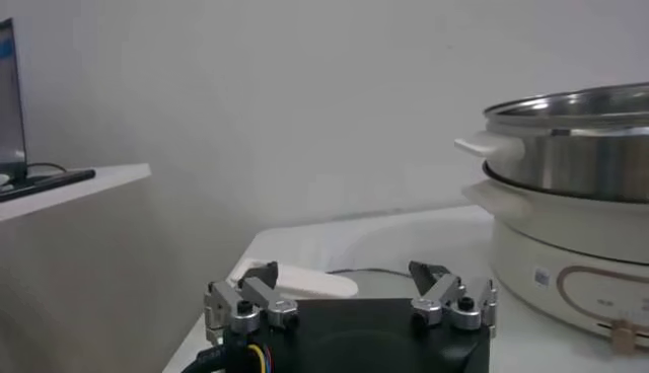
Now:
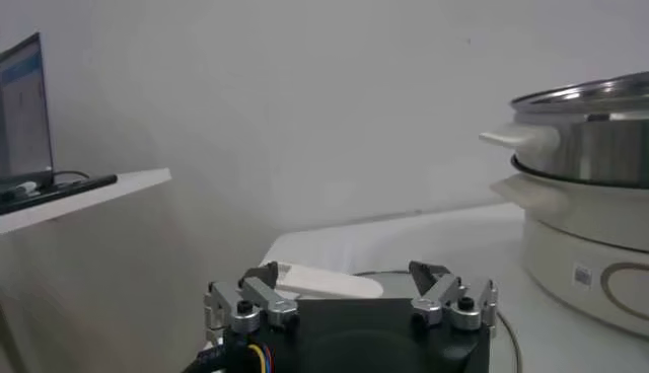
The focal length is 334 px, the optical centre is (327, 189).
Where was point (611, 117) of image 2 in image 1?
[572, 132]
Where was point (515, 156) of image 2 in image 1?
[486, 163]
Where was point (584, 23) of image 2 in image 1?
[557, 35]
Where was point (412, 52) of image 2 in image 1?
[394, 54]
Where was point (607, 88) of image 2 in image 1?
[572, 100]
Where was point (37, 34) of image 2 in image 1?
[10, 20]
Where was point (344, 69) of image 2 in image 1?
[327, 69]
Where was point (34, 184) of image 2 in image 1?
[7, 177]
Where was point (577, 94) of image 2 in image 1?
[545, 105]
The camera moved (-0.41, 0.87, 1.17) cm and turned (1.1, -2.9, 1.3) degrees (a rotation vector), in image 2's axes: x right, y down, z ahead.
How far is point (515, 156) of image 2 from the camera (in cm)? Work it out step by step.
Match in image 1: (486, 163)
Lens distortion: small
With the camera's turn undone = (486, 163) rotated by (-1.1, 2.9, -1.3) degrees = (506, 165)
Shift in x = 506 - 515 = -9 px, too small to triangulate
Depth ≈ 40.4 cm
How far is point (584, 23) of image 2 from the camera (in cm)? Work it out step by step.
Match in image 1: (557, 35)
Lens distortion: small
With the camera's turn undone = (557, 35) rotated by (-1.1, 2.9, -1.3) degrees = (577, 32)
Shift in y = 32 - 23 = 9 px, too small to triangulate
Depth ≈ 60.8 cm
